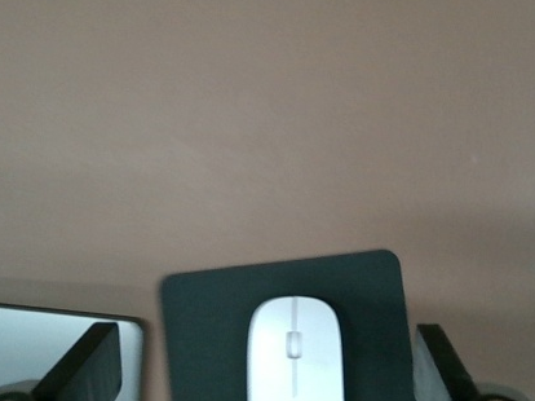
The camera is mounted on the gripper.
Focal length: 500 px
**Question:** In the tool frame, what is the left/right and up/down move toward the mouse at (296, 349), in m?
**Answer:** right: 0.009 m; down: 0.063 m

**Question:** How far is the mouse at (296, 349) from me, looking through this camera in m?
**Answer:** approximately 0.303 m

